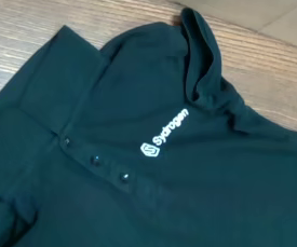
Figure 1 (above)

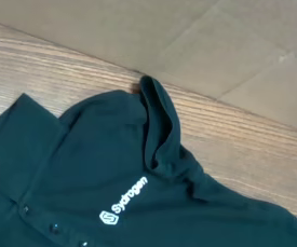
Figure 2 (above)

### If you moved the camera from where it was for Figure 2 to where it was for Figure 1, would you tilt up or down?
Down

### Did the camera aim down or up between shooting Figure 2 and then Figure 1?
Down

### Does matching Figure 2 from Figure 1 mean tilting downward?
No

